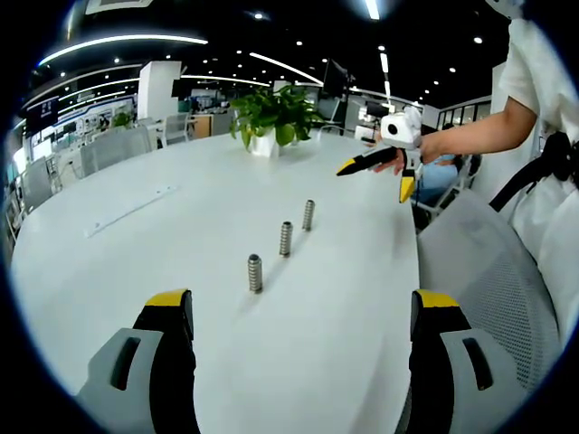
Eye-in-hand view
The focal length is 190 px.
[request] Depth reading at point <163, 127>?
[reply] Close to 217.1 cm.
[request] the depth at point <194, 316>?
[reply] It's 17.5 cm away.
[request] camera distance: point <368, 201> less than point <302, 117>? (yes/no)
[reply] yes
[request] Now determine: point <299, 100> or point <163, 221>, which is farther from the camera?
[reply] Point <299, 100> is the more distant one.
